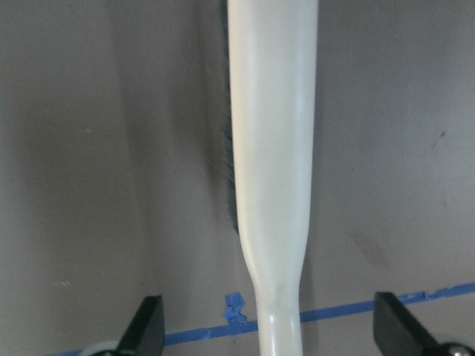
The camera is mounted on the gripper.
Input: How should the TCP move, along its own three axes, to reach the brush handle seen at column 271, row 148? Measure in centimeters. Roughly is fine. Number only. Use signs: + is right and up and forward.
Output: (0, 7, 1)
